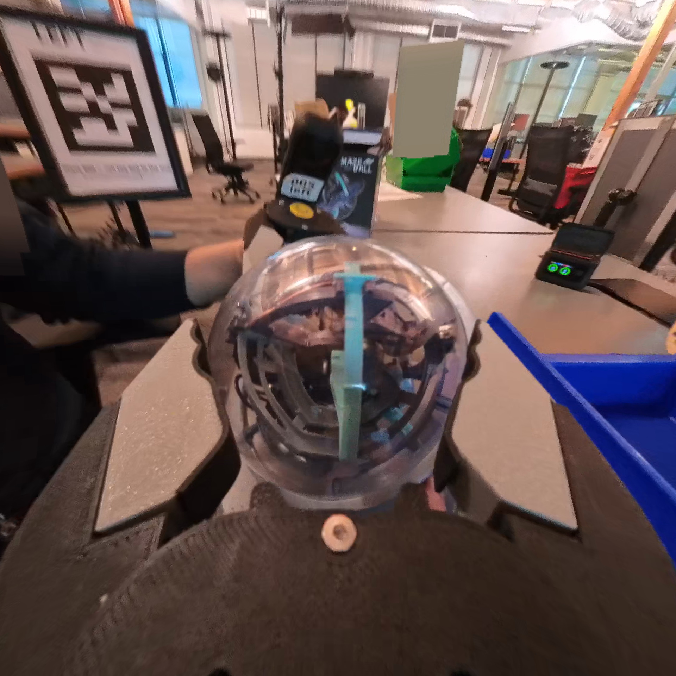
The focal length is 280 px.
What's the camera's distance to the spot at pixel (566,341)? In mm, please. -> Close to 359 millimeters.
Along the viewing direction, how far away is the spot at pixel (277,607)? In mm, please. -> Approximately 41 millimeters.
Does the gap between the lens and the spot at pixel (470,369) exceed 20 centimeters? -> No.
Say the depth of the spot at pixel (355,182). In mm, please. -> Estimated at 574 millimeters.
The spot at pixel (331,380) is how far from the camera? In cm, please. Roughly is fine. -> Maybe 12 centimeters.
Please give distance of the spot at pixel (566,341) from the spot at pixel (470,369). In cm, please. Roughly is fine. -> Around 35 centimeters, point to point.
